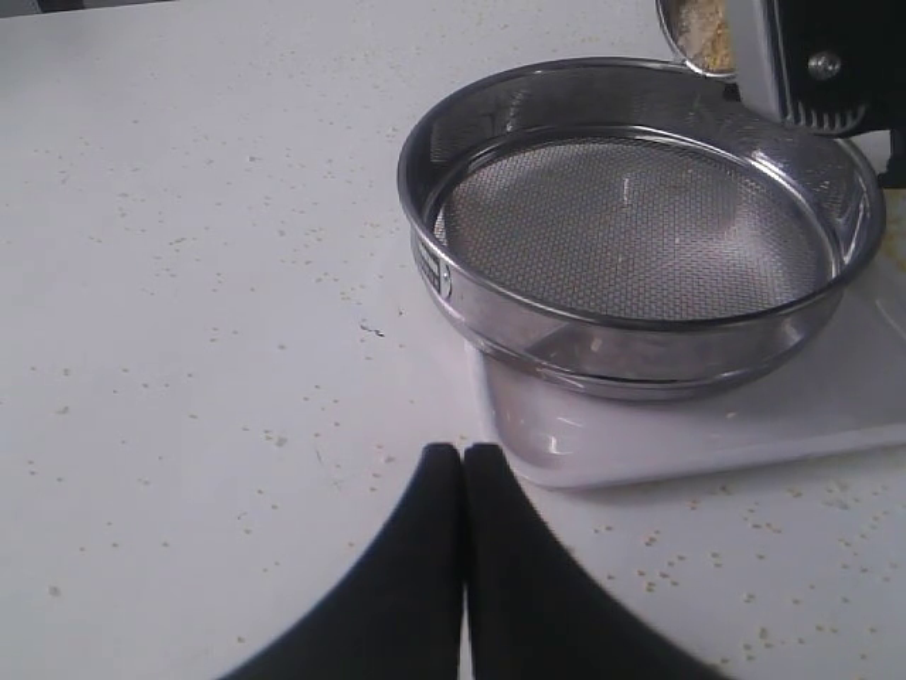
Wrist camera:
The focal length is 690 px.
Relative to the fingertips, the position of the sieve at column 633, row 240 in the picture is higher.
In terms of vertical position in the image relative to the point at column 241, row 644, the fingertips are further up.
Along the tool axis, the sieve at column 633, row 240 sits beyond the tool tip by 23.3 cm.
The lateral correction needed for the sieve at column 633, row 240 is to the right.
